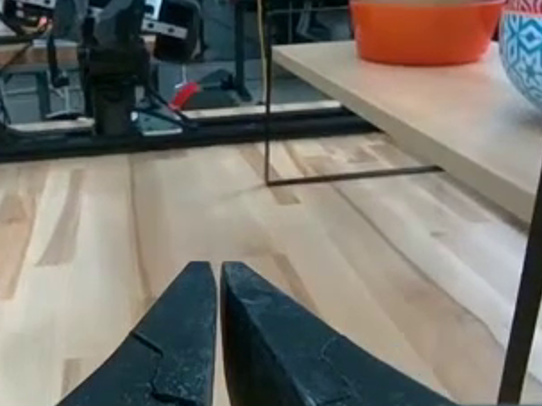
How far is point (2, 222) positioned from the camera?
1.757 feet

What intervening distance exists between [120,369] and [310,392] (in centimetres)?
2.1

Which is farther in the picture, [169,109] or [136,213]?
[169,109]

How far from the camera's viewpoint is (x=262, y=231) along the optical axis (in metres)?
0.53

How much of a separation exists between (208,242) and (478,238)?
0.747ft

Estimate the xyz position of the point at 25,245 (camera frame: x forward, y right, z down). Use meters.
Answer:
(0.493, -0.218, 0.039)

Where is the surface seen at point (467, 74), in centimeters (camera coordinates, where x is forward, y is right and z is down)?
(43.9, 13.6, -9.1)

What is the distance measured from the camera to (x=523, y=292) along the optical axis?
0.792 feet

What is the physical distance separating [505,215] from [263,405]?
541mm

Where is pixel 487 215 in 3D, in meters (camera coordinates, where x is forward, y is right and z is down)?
(0.575, 0.194, 0.011)

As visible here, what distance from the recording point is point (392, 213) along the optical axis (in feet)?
1.87

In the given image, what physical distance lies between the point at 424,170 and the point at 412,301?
0.28 meters

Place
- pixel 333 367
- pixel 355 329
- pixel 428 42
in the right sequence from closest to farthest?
pixel 333 367
pixel 355 329
pixel 428 42

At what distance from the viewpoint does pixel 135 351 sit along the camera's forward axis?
0.227 feet

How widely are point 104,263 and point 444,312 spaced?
0.846ft

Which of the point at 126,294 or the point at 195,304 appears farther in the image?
the point at 126,294

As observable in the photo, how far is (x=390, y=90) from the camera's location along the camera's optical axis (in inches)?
15.90

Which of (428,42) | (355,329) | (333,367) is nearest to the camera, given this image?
(333,367)

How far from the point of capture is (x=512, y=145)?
289mm

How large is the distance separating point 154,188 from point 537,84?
41.2 cm

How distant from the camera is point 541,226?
0.754 feet

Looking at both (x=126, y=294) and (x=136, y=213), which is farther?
(x=136, y=213)

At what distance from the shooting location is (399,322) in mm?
407
